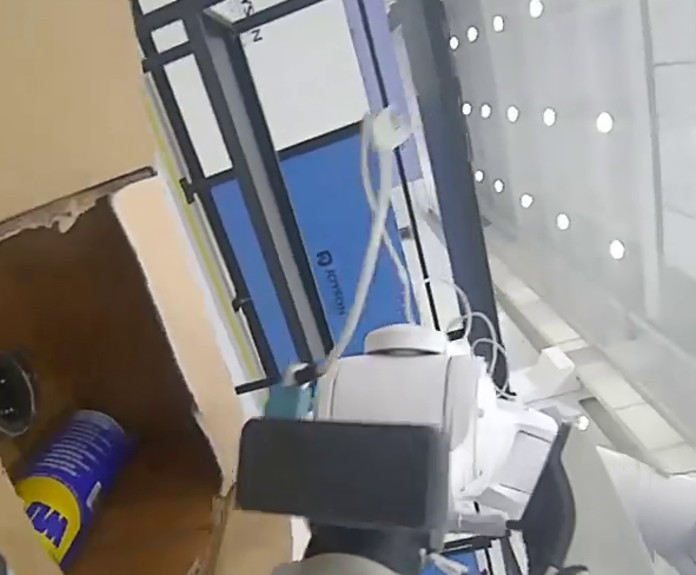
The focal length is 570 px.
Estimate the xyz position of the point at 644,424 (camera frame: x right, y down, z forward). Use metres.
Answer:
(2.806, 1.286, 5.434)

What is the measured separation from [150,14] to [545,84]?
6.048 m

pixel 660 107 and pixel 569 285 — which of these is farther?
pixel 569 285

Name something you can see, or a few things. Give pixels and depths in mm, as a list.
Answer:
- black cylinder (1, 388): 352 mm

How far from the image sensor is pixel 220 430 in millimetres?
411

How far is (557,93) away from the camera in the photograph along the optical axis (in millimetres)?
6180

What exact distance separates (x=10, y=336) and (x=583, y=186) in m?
6.493

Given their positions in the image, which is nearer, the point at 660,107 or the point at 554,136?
the point at 660,107

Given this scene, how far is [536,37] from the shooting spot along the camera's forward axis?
6.190m

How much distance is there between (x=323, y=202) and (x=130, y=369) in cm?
277.9

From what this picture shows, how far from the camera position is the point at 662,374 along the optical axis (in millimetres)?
5743

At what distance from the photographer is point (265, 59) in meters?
2.946

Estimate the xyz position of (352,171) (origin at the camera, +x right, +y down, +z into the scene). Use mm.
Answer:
(17, -585, 3105)

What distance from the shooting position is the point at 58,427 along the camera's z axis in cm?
38.5

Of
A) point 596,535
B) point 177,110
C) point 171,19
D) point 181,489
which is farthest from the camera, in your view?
point 177,110

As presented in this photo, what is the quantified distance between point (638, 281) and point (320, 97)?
4.325 m

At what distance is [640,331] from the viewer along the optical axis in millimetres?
6075

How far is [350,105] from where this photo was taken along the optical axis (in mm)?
3011
